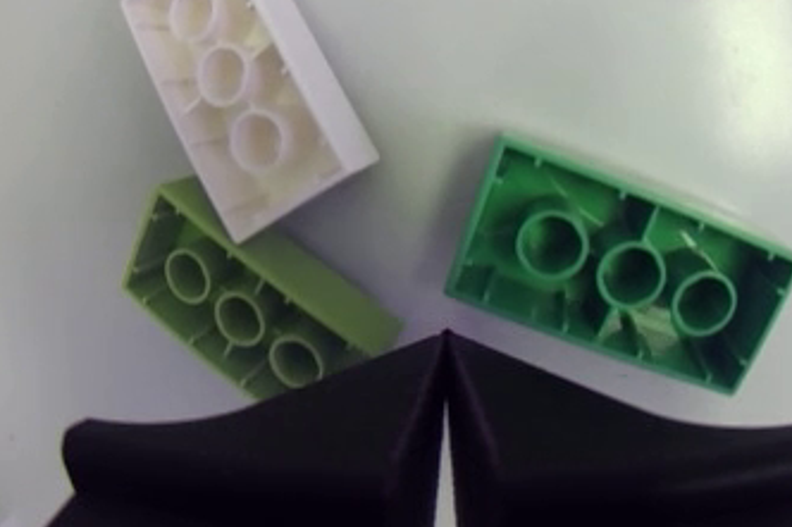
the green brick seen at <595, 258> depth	4 inches
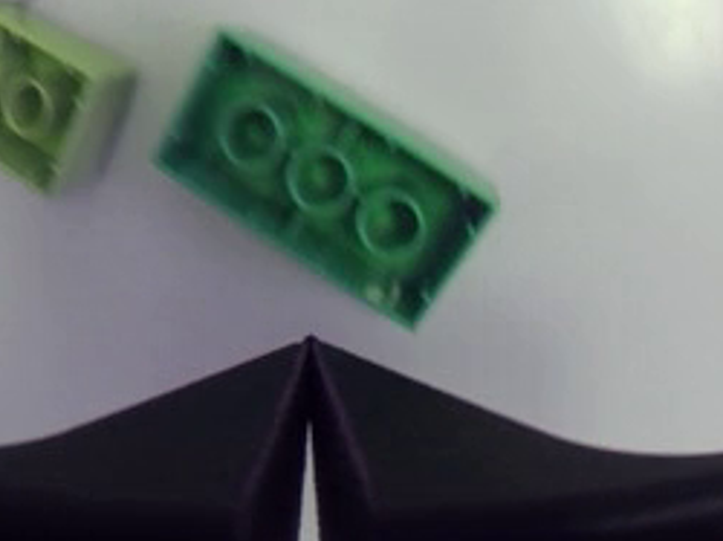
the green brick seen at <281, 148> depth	5 inches
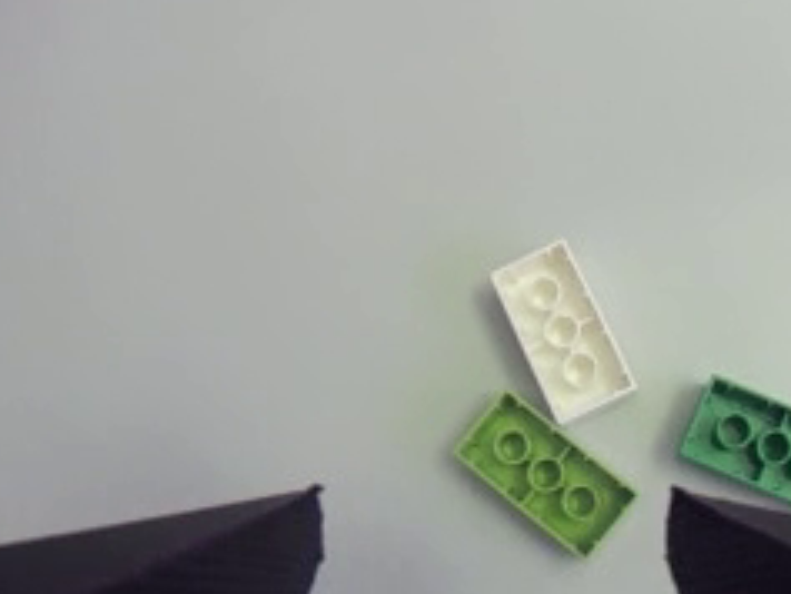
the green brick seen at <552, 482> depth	11 inches
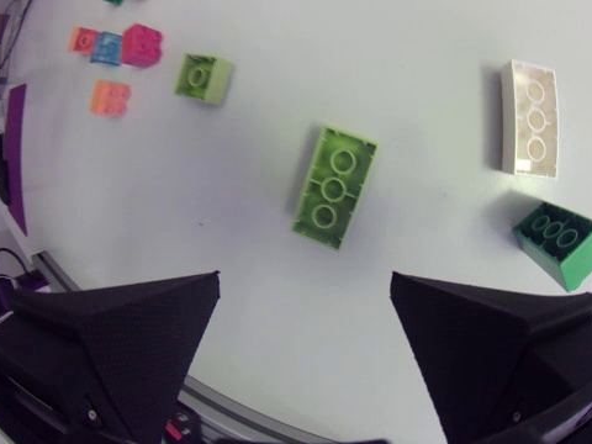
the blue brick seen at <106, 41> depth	7 inches
